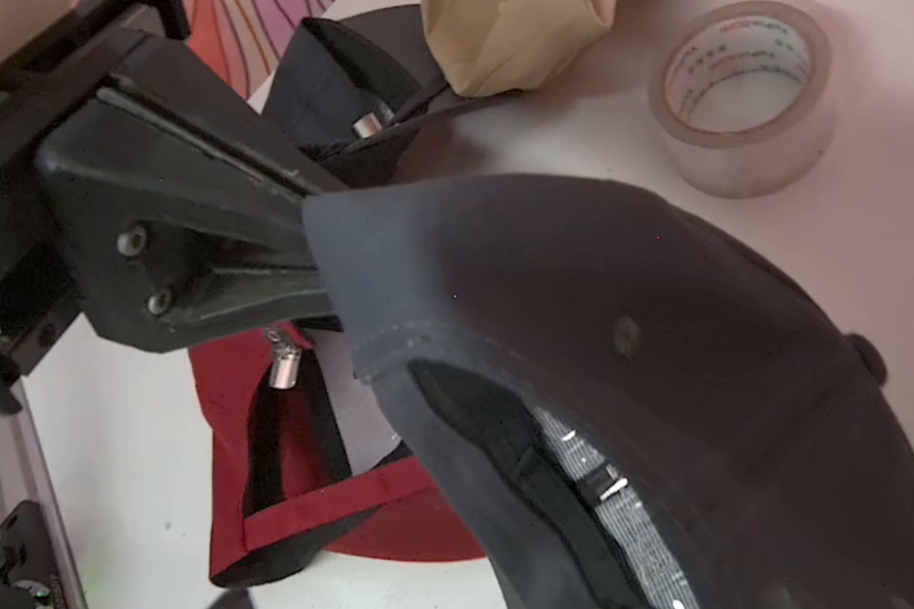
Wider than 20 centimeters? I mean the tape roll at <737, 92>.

no

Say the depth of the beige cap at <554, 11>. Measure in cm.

roughly 40.4 centimeters

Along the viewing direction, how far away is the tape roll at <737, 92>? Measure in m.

roughly 0.434 meters

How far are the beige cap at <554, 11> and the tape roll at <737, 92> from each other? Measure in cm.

roughly 12.8 centimeters

